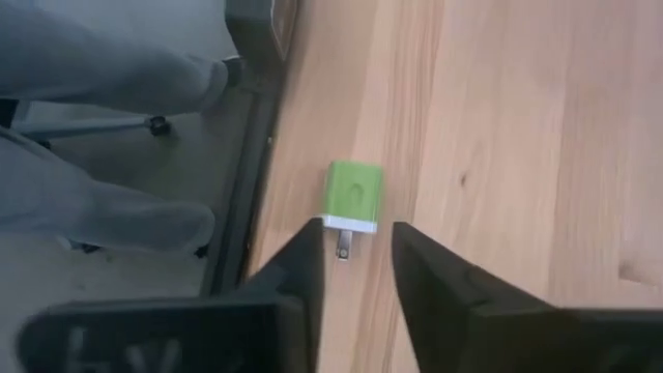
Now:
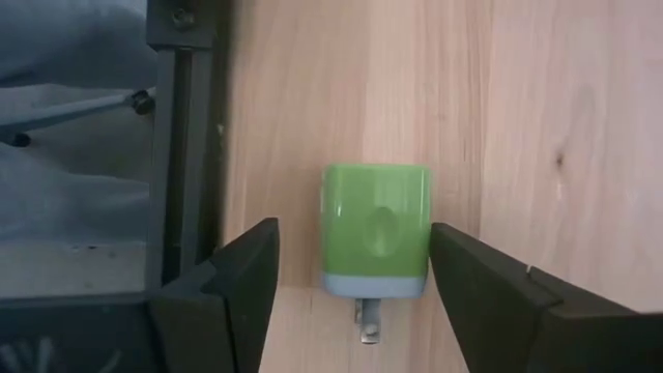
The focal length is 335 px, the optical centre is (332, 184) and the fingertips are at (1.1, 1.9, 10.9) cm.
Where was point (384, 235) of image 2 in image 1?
[356, 197]
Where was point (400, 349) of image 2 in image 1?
[362, 266]
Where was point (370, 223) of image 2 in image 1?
[349, 190]
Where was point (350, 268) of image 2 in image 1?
[337, 212]
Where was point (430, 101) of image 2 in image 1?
[392, 137]
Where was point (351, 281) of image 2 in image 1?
[336, 218]
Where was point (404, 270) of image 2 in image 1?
[366, 217]
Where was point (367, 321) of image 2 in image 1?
[342, 244]
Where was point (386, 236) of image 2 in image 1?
[357, 198]
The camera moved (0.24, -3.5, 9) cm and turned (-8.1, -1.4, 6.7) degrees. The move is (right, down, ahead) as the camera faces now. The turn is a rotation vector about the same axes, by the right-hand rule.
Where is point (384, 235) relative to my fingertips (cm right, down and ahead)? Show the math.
Match in image 1: (356, 197)
Lens distortion: small
With the camera's turn undone = (356, 197) rotated by (8.1, 1.4, -6.7) degrees = (363, 146)
Shift in y = 146 - 235 = -89 px
Pixels from centre = 146 - 184 = -38 px
Depth = (focal length * move down - pixels from centre * move ahead) / shift = (335 * (-3.5) - (-38) * 9) / (-89) = (-1172.5 - (-342)) / (-89) = -830.5 / (-89) = 9.3 cm
Right of the camera = (x - centre x) * depth / focal length = (384 - 332) * 9.3 / 335 = 1.4 cm
Down from the camera = (y - centre y) * depth / focal length = (235 - 184) * 9.3 / 335 = 1.4 cm
Offset = (right, down, depth) - fingertips = (1.4, 1.4, 9.3) - (1.1, 1.9, 10.9) = (0.3, -0.5, -1.6) cm
Would closing now pinch that exact spot? yes
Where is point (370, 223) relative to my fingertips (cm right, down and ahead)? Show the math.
Match in image 1: (349, 190)
Lens distortion: small
With the camera's turn undone = (349, 190) rotated by (8.1, 1.4, -6.7) degrees = (355, 140)
Shift in y = 140 - 223 = -83 px
Pixels from centre = 140 - 184 = -44 px
Depth = (focal length * move down - pixels from centre * move ahead) / shift = (335 * (-3.5) - (-44) * 9) / (-83) = (-1172.5 - (-396)) / (-83) = -776.5 / (-83) = 9.4 cm
Right of the camera = (x - centre x) * depth / focal length = (370 - 332) * 9.4 / 335 = 1.1 cm
Down from the camera = (y - centre y) * depth / focal length = (223 - 184) * 9.4 / 335 = 1.1 cm
Offset = (right, down, depth) - fingertips = (1.1, 1.1, 9.4) - (1.1, 1.9, 10.9) = (0.0, -0.8, -1.5) cm
Would closing now pinch that exact spot? maybe
